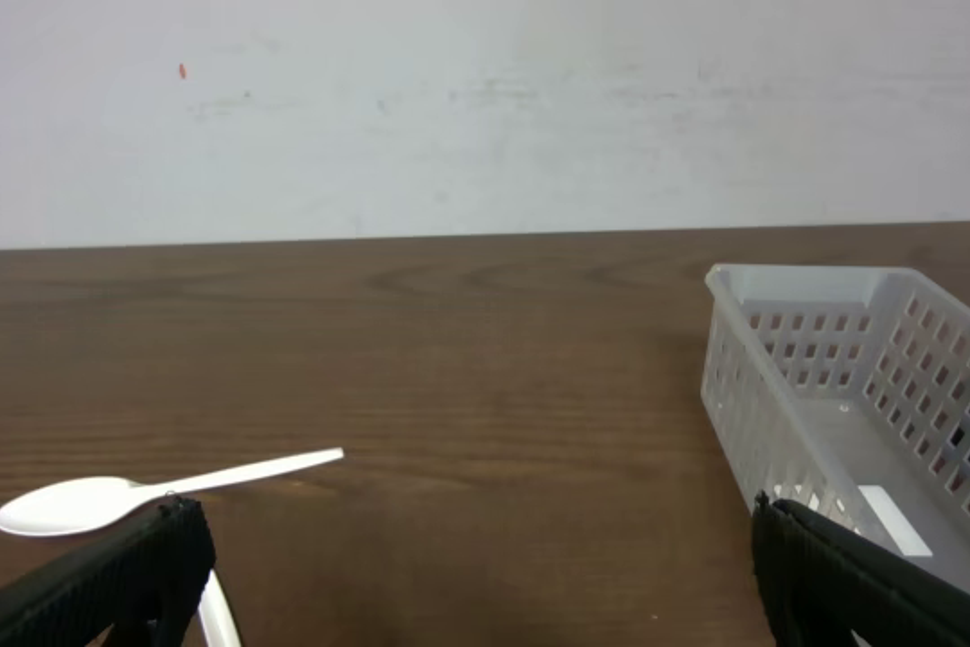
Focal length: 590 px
Question: Work out how far the white spoon handle at (x=248, y=473) is from the camera's viewpoint. In centimetres, please. Roughly is fine.
Answer: 33

Question: State whether the white spoon handle at (x=248, y=473) appears left or right of the gripper.
Answer: left

